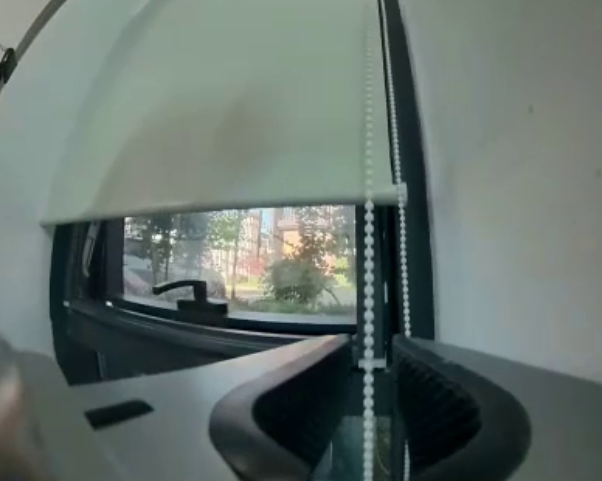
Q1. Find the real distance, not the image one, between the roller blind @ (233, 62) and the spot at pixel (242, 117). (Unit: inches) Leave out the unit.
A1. 4.5

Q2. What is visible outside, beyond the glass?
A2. Greenery and buildings

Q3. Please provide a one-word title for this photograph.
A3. Window

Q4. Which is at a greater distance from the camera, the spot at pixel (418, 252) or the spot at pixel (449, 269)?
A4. spot at pixel (418, 252)

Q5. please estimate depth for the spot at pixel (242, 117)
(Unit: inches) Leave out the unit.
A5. 10.8

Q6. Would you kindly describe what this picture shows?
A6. A gripper is positioned in front of a dark-framed window with a pale roller blind partly lowered, a white beaded chain hanging between the gripper's jaws, and greenery and buildings visible outside.

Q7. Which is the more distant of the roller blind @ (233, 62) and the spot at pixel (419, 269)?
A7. roller blind @ (233, 62)

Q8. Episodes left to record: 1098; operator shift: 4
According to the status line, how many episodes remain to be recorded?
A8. There are 1098 episodes left to record.

